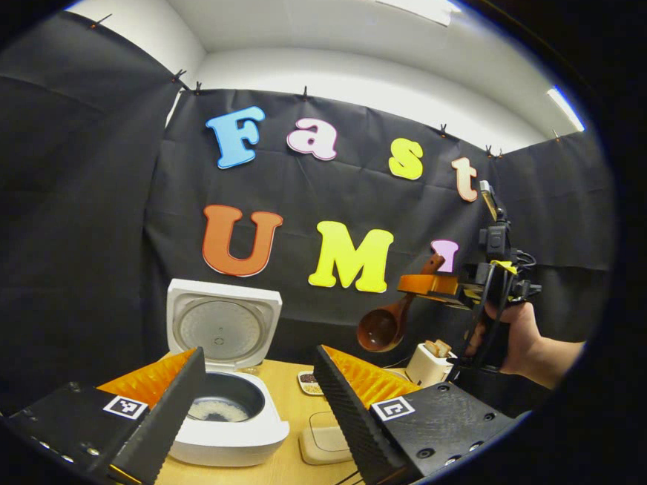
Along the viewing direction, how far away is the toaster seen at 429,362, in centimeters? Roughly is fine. Approximately 65 centimeters.
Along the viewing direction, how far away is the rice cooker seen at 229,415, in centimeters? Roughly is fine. Approximately 35 centimeters.
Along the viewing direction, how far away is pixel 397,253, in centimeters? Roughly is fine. Approximately 99 centimeters.
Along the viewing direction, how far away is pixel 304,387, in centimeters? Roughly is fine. Approximately 60 centimeters.
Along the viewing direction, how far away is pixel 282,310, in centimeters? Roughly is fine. Approximately 89 centimeters.
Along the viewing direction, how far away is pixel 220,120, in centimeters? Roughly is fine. Approximately 87 centimeters.
